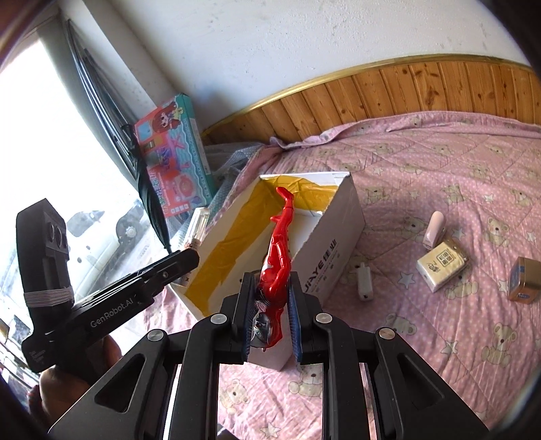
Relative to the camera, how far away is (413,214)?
0.320 meters

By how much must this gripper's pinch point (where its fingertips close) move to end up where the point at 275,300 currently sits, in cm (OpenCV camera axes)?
(0.3, 0.5, -2.1)

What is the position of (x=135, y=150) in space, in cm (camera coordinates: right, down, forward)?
(-59.3, -33.2, 75.6)

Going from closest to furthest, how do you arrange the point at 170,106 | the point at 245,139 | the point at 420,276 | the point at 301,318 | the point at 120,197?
the point at 301,318 < the point at 420,276 < the point at 170,106 < the point at 245,139 < the point at 120,197

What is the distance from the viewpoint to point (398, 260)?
0.930 feet

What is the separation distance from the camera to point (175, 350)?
63 millimetres

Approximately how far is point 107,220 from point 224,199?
4.389 meters

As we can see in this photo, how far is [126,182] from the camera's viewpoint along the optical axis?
1.001 metres

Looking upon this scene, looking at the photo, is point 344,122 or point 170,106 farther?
point 170,106

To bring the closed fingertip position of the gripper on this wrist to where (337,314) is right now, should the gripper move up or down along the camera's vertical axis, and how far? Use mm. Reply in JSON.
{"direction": "down", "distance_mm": 99}

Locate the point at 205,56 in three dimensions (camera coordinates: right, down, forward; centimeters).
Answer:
(-25.0, -66.9, 60.4)

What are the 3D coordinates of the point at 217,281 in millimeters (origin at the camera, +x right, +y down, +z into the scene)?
(-107, 122, 427)

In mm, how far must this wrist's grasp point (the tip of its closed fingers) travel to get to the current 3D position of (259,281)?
14

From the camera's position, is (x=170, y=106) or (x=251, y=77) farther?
(x=170, y=106)

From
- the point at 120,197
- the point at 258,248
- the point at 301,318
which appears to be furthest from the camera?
the point at 120,197

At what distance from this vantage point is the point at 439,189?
1.028ft

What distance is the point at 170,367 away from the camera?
0.061 metres

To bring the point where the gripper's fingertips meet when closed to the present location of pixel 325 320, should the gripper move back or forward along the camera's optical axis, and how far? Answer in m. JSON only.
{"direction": "back", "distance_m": 0.052}

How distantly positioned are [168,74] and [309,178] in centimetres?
92.4

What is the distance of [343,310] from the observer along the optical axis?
28.2 cm

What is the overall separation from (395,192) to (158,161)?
0.872 metres

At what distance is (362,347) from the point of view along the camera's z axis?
64 millimetres

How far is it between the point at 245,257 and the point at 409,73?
0.669 metres

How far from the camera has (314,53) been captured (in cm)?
46.1

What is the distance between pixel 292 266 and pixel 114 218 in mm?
4853

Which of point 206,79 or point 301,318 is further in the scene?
point 206,79

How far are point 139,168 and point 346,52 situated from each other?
0.863 meters
